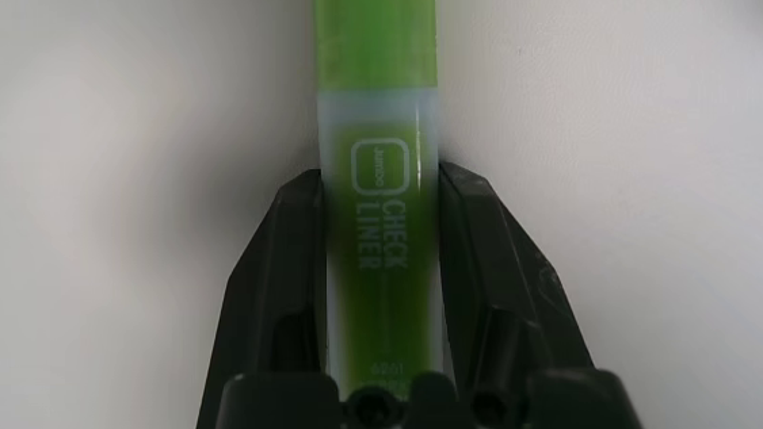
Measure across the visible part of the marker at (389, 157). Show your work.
Real span ≈ 2.3 cm
Edge pixels: (321, 159), (436, 156)
Apparent span = √((436 - 321)² + (159 - 156)²) = 115 px
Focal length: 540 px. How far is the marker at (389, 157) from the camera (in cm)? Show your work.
Distance from the camera = focal length × real span / apparent span = 540 × 2.3 / 115 = 10.8 cm
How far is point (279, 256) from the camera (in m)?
0.087
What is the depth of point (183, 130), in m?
0.118
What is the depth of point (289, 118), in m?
0.116
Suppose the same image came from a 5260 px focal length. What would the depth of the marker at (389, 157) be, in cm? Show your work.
Distance from the camera = focal length × real span / apparent span = 5260 × 2.3 / 115 = 105.2 cm
